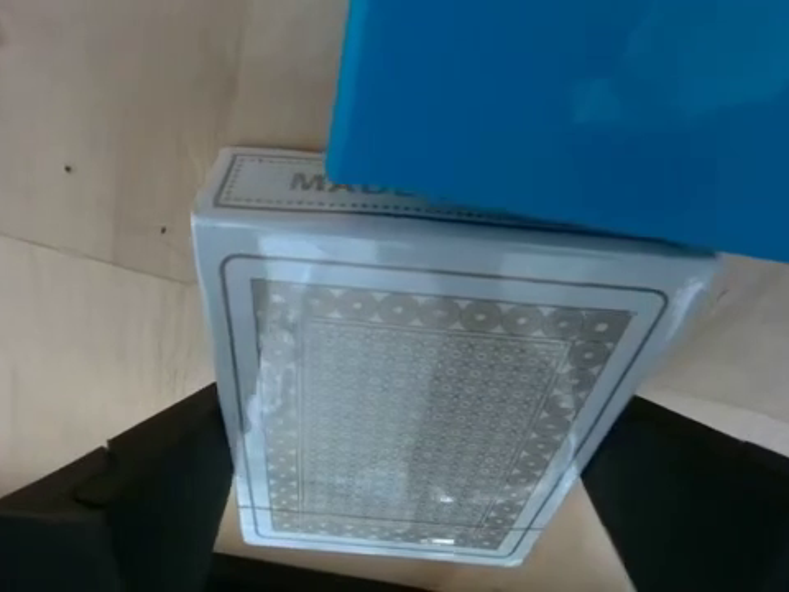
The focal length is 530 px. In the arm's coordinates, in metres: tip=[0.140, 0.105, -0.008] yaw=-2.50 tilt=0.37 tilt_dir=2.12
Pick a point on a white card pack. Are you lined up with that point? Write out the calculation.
White card pack: pixel (431, 395)
Where the gripper would land: (402, 394)
Error right in the image ≈ 0.003 m
Error up in the image ≈ 0.022 m
Image right, in the arm's axes = (cos(yaw), sin(yaw)) = (cos(-2.50), sin(-2.50)) = (-0.801, -0.598)
Image up, in the arm's axes = (-sin(yaw), cos(yaw)) = (0.598, -0.801)
Move = error right * image right + error up * image up = 0.003 * (-0.801, -0.598) + 0.022 * (0.598, -0.801) = (0.011, -0.019) m
Target = tip + move = (0.140, 0.105) + (0.011, -0.019) = (0.151, 0.086) m
Distance to move = sqrt(0.011^2 + (-0.019)^2) = 0.022 m
Lined up (within 0.02 m)? 0.022 >= 0.02, so no
